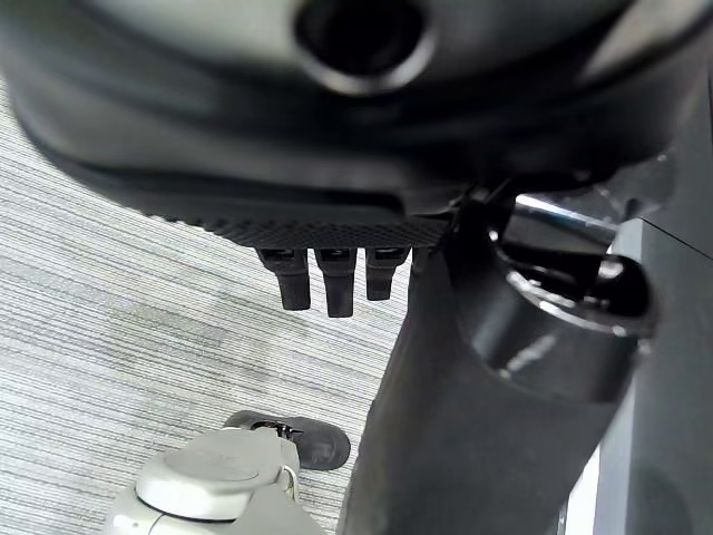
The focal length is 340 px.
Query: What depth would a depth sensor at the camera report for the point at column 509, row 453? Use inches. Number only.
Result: 2.5
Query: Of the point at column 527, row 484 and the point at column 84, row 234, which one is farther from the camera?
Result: point at column 84, row 234
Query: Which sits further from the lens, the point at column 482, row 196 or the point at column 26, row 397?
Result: point at column 26, row 397
